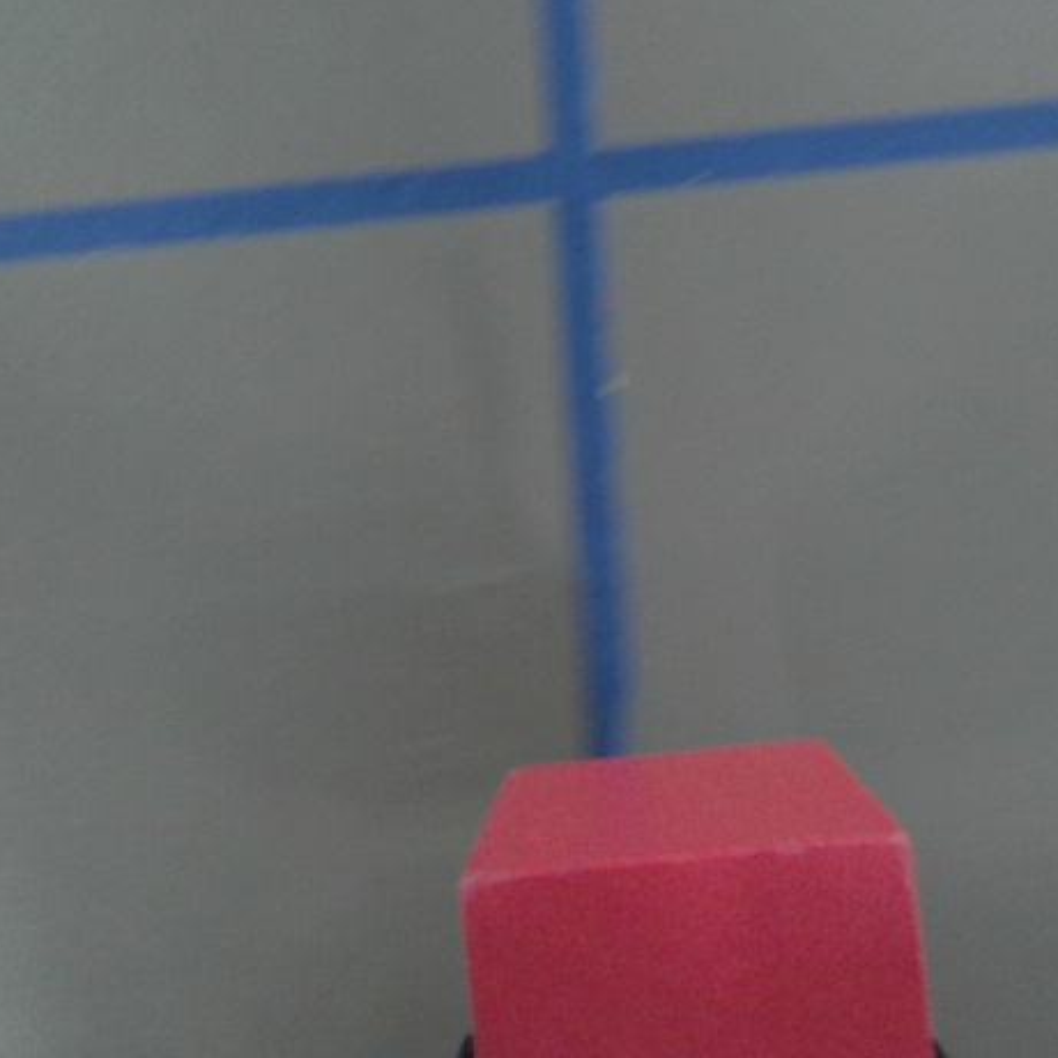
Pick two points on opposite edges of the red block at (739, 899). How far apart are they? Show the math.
Physical size ≈ 5.2 cm
Endpoints: (463, 899), (914, 899)
Size in pixels = 914 - 463 = 451 px
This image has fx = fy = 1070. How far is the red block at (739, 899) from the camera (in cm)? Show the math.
Depth = focal length · physical size / size in pixels = 1070 · 5.2 / 451 = 12.3 cm
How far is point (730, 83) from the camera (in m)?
0.208
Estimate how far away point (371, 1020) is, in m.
0.207
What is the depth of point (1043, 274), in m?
0.208
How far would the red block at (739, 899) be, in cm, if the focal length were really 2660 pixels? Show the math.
Depth = focal length · physical size / size in pixels = 2660 · 5.2 / 451 = 30.7 cm
